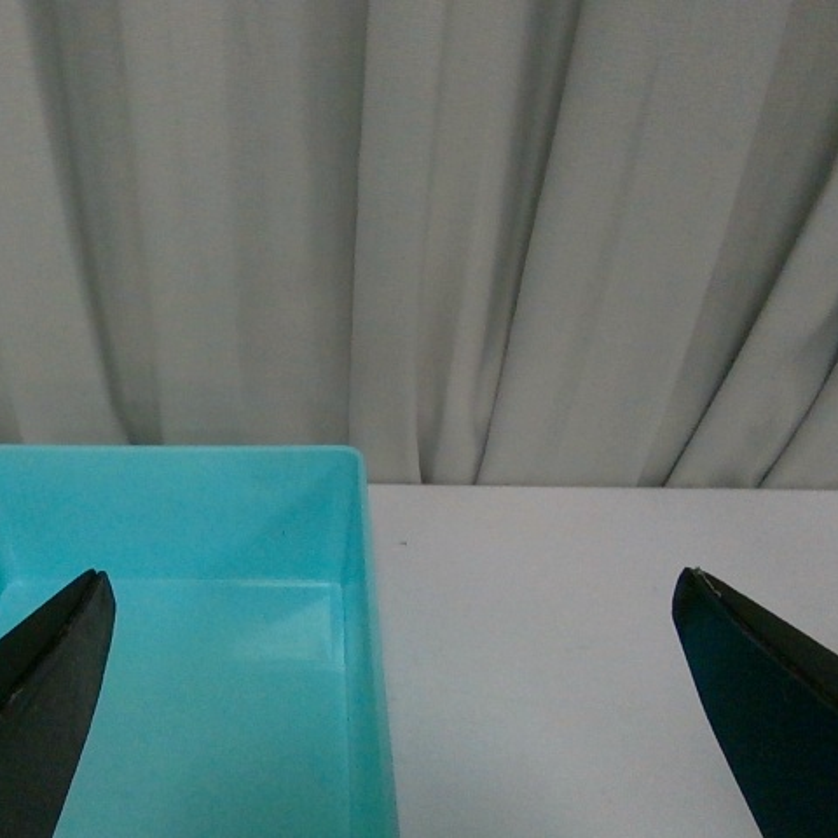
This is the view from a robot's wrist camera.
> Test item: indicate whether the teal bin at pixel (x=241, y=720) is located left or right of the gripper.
left
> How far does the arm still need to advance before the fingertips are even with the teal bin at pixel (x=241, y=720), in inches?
6.5 inches
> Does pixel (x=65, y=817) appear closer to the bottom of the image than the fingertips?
yes
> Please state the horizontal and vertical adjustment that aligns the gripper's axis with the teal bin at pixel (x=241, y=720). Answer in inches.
left by 2.0 inches, then down by 9.8 inches
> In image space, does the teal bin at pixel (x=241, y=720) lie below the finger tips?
yes
